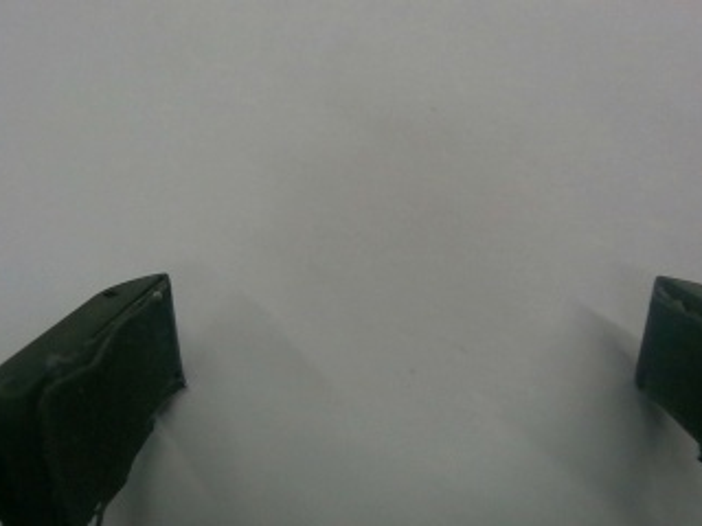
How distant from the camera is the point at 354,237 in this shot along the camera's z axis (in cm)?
12.5

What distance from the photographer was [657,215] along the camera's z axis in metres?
0.126

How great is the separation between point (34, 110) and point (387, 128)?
102mm

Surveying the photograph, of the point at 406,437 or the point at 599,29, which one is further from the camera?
the point at 599,29

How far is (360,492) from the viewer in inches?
4.15

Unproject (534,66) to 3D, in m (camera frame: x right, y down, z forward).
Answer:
(0.055, -0.059, 0.142)

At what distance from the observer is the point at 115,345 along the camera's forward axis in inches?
2.73

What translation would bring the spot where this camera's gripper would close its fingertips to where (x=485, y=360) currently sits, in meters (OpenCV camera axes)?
(0.020, 0.017, 0.003)

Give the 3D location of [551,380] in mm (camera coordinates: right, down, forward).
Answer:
(48, 28, 113)

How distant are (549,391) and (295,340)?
6.2cm

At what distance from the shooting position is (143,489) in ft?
0.348

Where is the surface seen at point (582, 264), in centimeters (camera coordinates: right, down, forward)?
(6.0, 0.0, 12.2)

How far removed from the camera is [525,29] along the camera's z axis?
5.73 inches

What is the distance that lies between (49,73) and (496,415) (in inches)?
6.24

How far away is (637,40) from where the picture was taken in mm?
143

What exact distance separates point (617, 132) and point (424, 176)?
0.191 ft

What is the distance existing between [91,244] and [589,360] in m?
0.129

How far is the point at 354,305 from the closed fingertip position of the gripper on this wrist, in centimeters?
1.4

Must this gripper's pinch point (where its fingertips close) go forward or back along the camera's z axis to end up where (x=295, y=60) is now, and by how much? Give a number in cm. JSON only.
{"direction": "forward", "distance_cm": 3.2}

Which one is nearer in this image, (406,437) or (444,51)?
(406,437)

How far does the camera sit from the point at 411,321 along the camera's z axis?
0.387 ft

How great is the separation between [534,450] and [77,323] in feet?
0.315

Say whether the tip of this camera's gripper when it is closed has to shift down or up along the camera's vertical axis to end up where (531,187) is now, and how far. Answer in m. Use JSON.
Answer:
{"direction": "up", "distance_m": 0.027}

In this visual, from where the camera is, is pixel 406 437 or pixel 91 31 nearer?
pixel 406 437

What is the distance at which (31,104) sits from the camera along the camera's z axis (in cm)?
14.0
